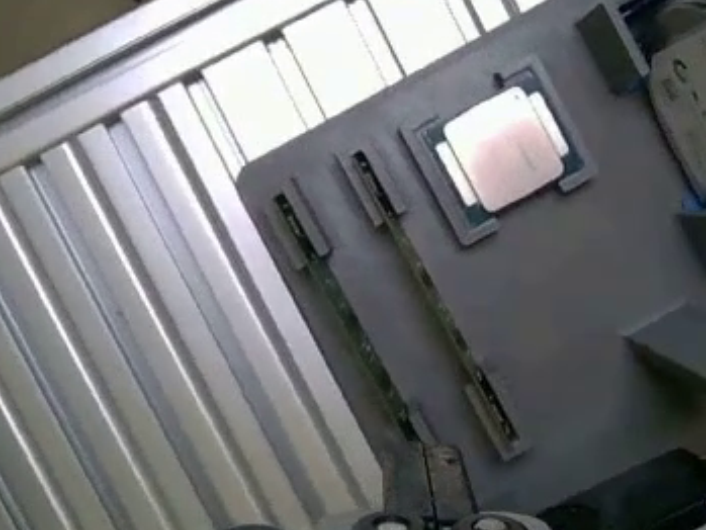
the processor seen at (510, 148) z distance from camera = 12.8 inches
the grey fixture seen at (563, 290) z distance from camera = 13.5 inches
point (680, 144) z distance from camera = 12.8 inches
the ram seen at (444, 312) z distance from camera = 13.5 inches
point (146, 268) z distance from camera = 14.0 inches
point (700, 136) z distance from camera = 12.0 inches
